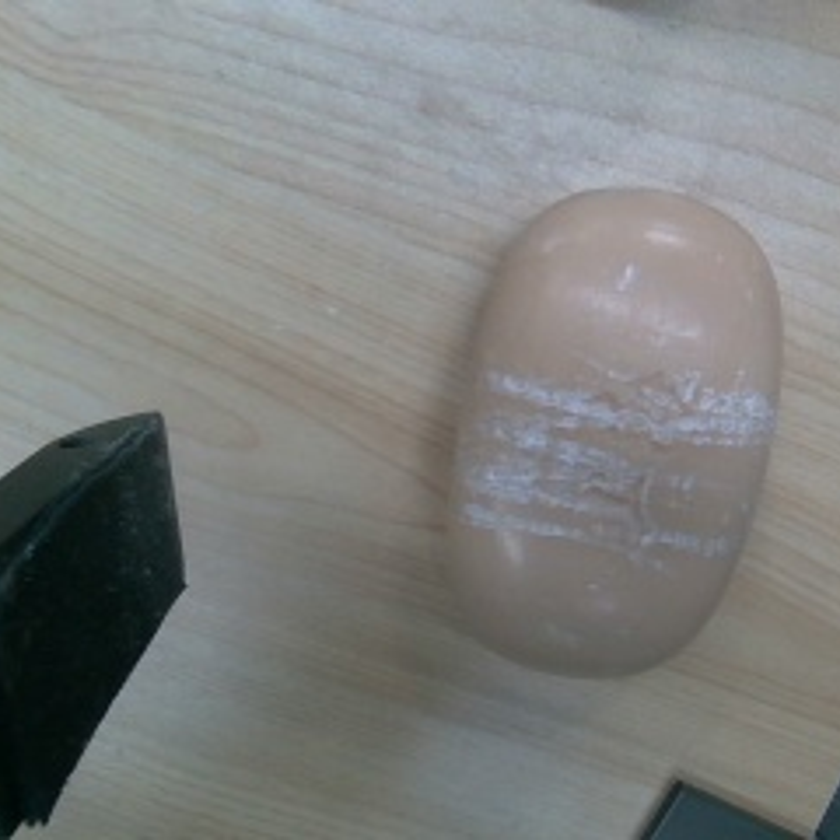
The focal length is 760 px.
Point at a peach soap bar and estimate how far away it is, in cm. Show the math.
Location: (621, 428)
Edge pixels: (579, 672), (648, 191)
Apparent size = sqrt((648 - 579)^2 + (672 - 191)^2) = 486 px
True size: about 8.7 cm
Distance = focal length * true size / apparent size = 760 * 8.7 / 486 = 13.6 cm
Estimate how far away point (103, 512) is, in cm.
7.7
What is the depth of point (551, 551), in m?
0.131
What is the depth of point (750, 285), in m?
0.130
